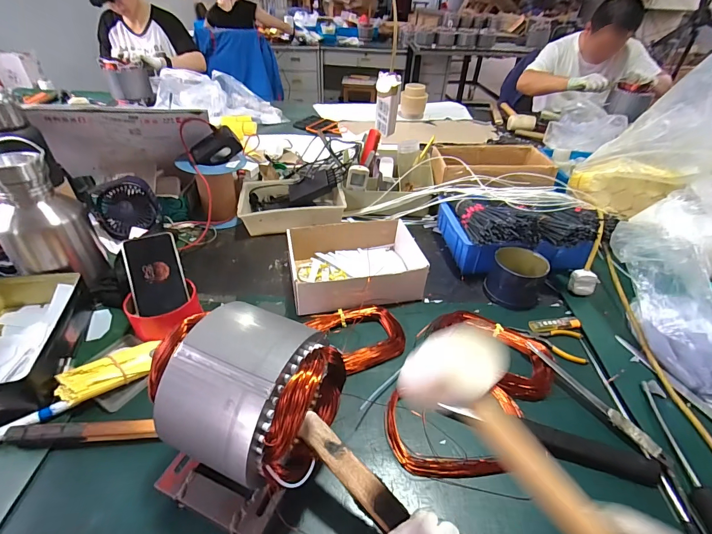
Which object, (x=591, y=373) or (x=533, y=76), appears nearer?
(x=591, y=373)

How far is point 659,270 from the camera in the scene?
0.556 meters

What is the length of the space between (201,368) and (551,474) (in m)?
0.280

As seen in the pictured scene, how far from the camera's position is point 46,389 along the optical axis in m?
0.461

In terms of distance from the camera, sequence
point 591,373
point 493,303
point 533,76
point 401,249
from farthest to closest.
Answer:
point 533,76 > point 401,249 > point 493,303 > point 591,373

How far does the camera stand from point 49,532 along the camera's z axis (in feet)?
1.204

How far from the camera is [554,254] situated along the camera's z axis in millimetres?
731

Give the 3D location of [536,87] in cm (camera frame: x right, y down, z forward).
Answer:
(90.6, -89.9, 176.8)

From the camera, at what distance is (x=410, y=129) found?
5.014 feet

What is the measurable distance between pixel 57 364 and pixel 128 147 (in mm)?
514

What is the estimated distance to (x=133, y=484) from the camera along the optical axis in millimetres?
406

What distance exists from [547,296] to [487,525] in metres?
0.457

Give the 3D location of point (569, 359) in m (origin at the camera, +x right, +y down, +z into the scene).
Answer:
(0.348, 0.151, 0.576)

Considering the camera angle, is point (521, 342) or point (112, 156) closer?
point (521, 342)

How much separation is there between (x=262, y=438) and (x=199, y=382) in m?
0.073

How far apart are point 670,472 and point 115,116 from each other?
1.059 meters

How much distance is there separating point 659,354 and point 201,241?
0.875 meters

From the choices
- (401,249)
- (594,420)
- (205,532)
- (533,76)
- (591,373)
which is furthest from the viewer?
(533,76)

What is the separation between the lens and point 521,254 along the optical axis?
697mm

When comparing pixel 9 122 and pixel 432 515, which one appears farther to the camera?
pixel 9 122

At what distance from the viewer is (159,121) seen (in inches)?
28.82

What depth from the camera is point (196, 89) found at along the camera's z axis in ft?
4.510

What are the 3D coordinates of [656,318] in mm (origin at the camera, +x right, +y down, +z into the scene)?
(478, 81, 560)
